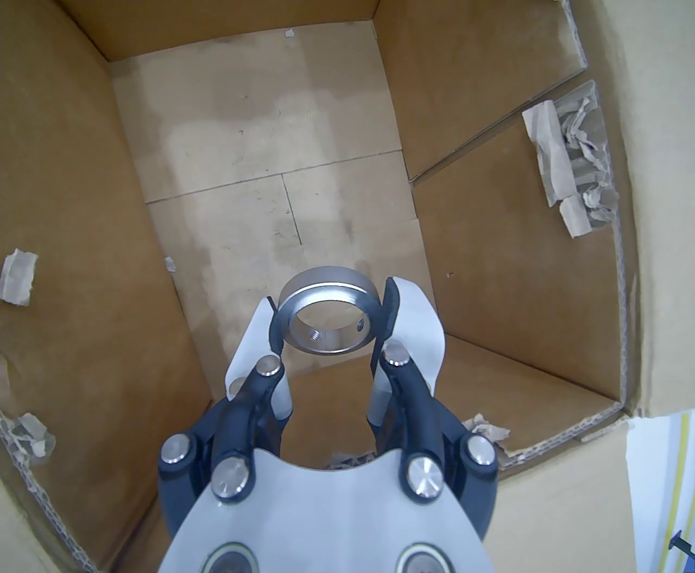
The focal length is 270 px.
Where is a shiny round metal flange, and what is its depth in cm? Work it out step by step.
Pixel: (322, 283)
Endpoints: (277, 310), (380, 310)
Span in the image = 380 - 277 = 103 px
Real span: about 4.3 cm
Depth = focal length * real span / span in the image = 270 * 4.3 / 103 = 11.3 cm
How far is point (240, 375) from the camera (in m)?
0.087
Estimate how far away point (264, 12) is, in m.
0.177
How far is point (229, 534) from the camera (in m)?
0.049
